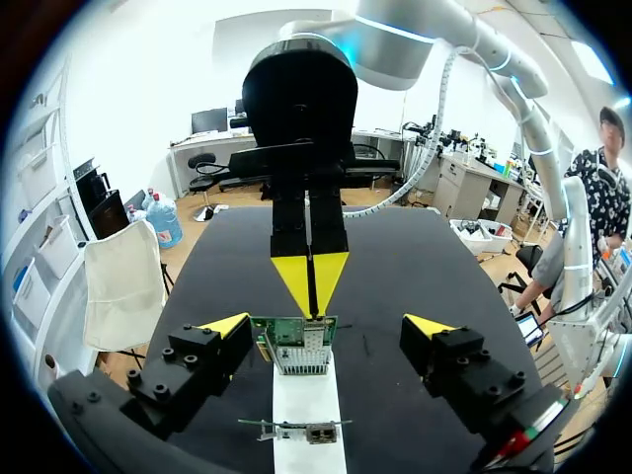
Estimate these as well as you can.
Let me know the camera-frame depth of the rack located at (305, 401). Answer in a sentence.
From the viewpoint of this photo, the rack located at (305, 401) is 19.4 cm away.
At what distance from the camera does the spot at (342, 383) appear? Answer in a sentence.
The estimated depth of the spot at (342, 383) from the camera is 22.5 cm.
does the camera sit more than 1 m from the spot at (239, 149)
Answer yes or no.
yes
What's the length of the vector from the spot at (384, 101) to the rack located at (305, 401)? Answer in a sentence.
The actual distance between the spot at (384, 101) and the rack located at (305, 401) is close to 302.6 cm.
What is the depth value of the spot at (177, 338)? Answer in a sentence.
The range from the camera to the spot at (177, 338) is 5.8 cm.
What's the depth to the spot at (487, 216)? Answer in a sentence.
The range from the camera to the spot at (487, 216) is 178.1 cm.
